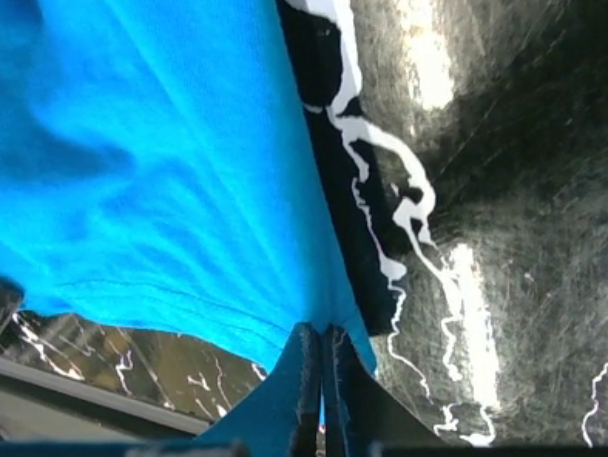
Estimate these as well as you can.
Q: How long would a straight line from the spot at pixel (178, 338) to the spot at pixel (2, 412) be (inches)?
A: The spot at pixel (178, 338) and the spot at pixel (2, 412) sit about 10.4 inches from each other.
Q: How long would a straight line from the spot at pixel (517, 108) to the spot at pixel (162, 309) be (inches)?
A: The spot at pixel (517, 108) and the spot at pixel (162, 309) sit about 5.1 inches from each other.
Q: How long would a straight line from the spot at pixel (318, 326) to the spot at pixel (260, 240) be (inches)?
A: The spot at pixel (318, 326) and the spot at pixel (260, 240) sit about 1.0 inches from each other.
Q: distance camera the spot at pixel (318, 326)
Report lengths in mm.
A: Along the camera's viewing axis, the spot at pixel (318, 326) is 148 millimeters out.
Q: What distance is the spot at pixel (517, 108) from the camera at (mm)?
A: Seen from the camera, the spot at pixel (517, 108) lies at a depth of 107 millimeters.
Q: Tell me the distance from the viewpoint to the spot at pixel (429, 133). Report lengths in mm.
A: Measured from the camera, the spot at pixel (429, 133) is 119 millimeters away.
